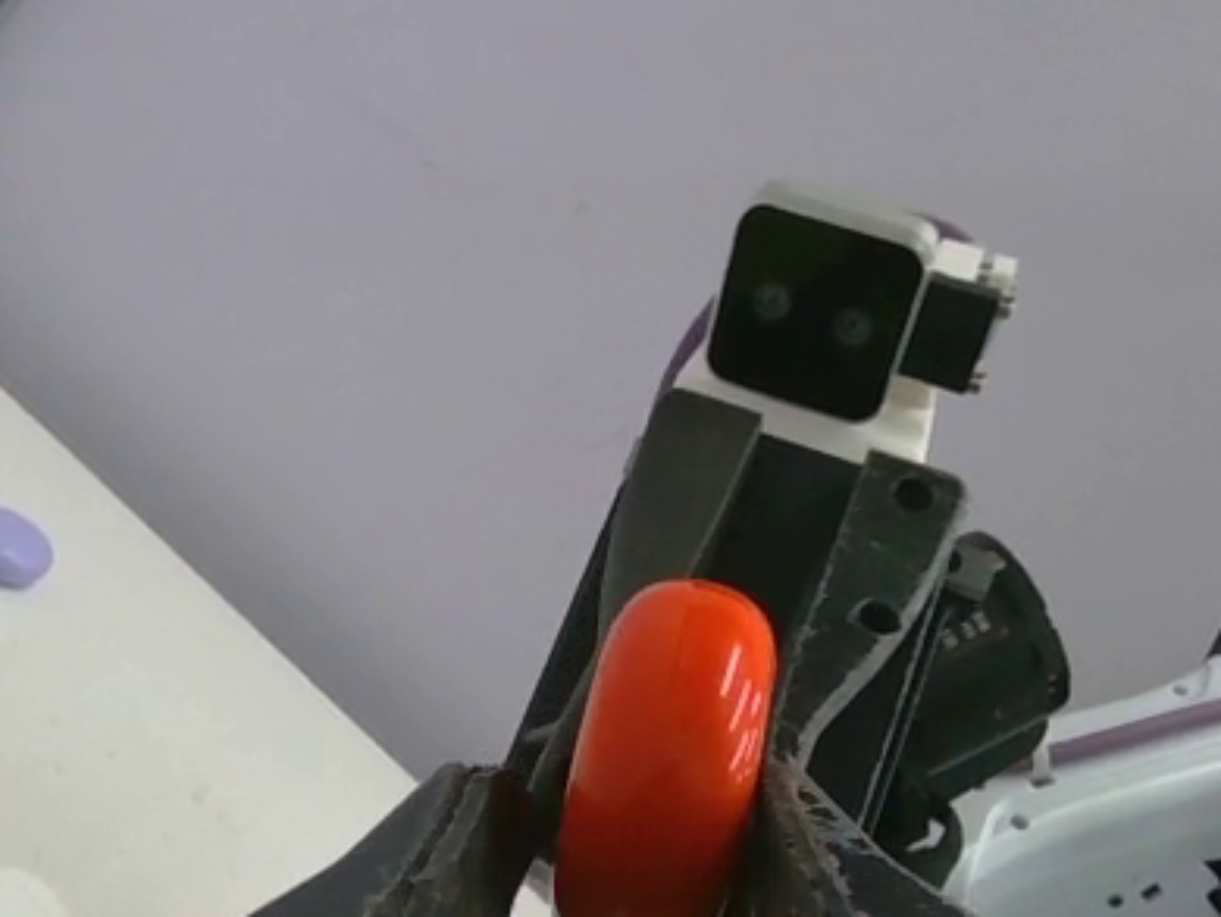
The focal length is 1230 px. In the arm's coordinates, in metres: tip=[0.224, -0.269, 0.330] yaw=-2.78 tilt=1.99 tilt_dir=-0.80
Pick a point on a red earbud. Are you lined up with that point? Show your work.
Red earbud: pixel (674, 724)
Spot straight below the gripper: (543, 873)
Gap right in the image ≈ -0.005 m, after correcting for the viewing angle (in raw pixels, the point is right of the landing spot)
Gap up in the image ≈ -0.012 m, after correcting for the viewing angle (in raw pixels, the point is above the landing spot)
Image right, in the arm's axes = (cos(yaw), sin(yaw)) = (cos(-2.78), sin(-2.78)) = (-0.935, -0.354)
Image up, in the arm's axes = (-sin(yaw), cos(yaw)) = (0.354, -0.935)
Move = gap right · image right + gap up · image up = -0.005 · (-0.935, -0.354) + (-0.012) · (0.354, -0.935) = (0.000, 0.013) m
Goal = tip + move = (0.224, -0.269) + (0.000, 0.013) = (0.224, -0.256) m
Length of the move = √(0.000² + 0.013²) = 0.013 m
Lined up (within 0.02 m)? 0.013 < 0.02, so yes
